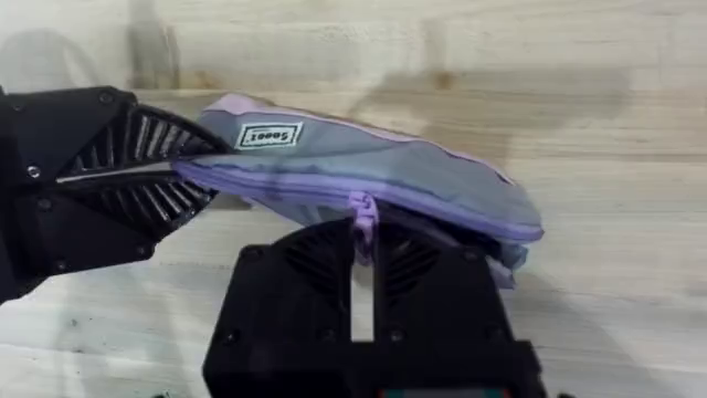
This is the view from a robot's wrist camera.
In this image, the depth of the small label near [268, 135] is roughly 237 mm.
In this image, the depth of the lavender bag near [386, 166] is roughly 206 mm.
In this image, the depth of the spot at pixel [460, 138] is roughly 282 mm.
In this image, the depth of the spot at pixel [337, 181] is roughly 199 mm.
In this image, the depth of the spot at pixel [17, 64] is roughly 324 mm.
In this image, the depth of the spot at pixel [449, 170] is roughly 219 mm.
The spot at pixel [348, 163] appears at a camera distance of 205 mm.
